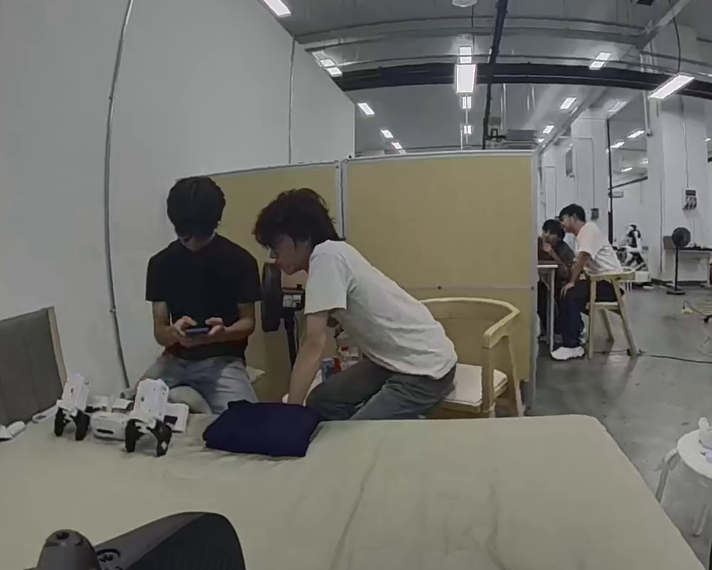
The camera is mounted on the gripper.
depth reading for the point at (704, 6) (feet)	13
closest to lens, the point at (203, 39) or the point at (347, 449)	point at (347, 449)
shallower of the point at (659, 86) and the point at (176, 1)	point at (176, 1)
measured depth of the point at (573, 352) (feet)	10
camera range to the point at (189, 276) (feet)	5
